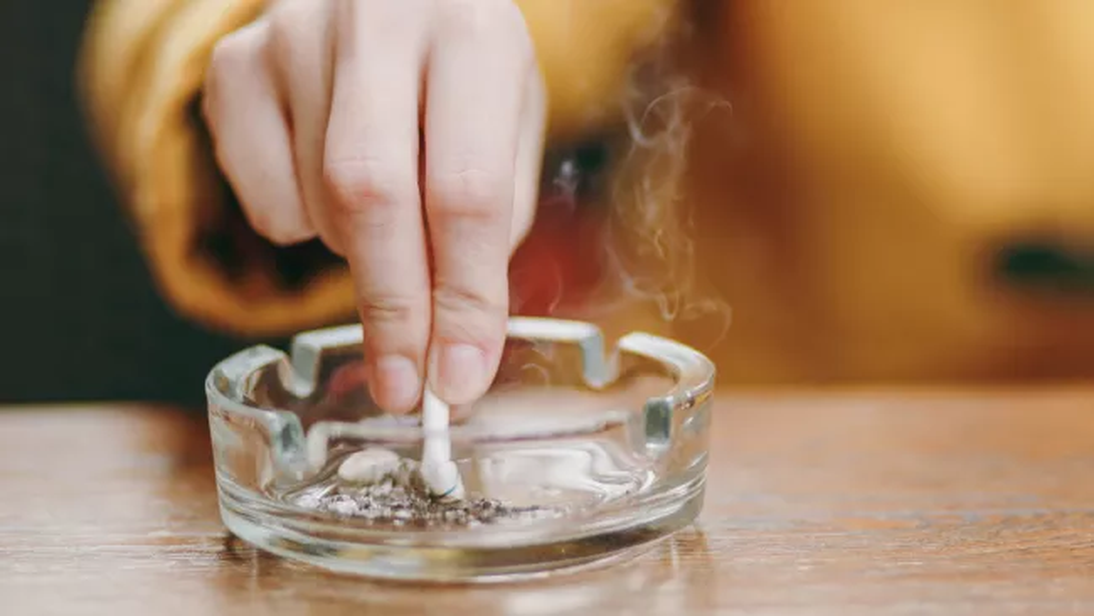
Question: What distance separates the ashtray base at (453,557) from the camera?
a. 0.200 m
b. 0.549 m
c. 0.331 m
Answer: c

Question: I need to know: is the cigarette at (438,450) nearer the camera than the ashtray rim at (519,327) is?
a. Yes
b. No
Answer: a

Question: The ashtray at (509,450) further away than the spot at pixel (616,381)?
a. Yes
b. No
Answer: b

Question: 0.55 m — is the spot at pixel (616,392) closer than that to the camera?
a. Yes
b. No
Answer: a

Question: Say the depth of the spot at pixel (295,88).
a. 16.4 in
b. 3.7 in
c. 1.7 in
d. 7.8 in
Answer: a

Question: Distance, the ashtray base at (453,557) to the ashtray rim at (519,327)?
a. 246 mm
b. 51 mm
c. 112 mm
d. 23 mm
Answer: c

